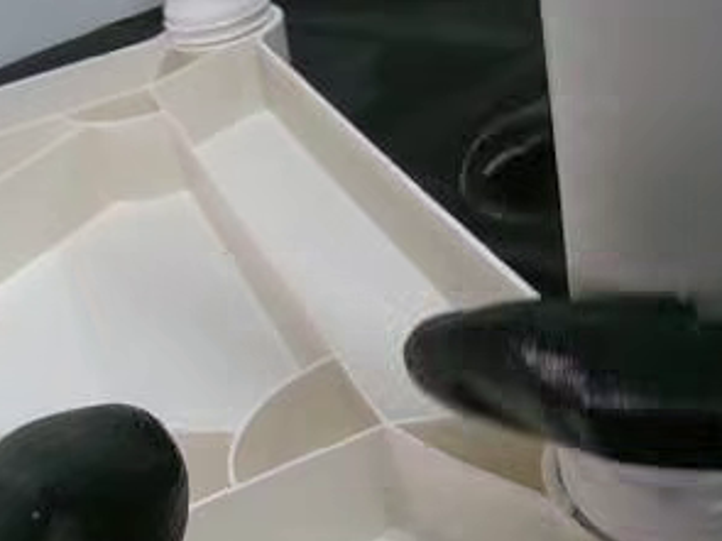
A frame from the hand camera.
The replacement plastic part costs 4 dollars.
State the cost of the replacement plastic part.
4 dollars
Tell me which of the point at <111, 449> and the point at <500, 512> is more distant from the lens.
point at <500, 512>
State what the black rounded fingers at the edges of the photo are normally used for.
They are normally used for gripping and holding objects.
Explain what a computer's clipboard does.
It temporarily holds copied or cut data so that it can be pasted elsewhere.
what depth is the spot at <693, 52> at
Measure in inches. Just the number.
5.6
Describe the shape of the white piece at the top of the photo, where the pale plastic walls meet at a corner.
It is round, like a short cylinder.
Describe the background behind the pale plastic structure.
The background is mostly very dark, almost black, with a few faint glossy highlights.
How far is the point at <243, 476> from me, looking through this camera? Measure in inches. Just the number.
8.6
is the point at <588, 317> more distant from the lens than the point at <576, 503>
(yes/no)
no
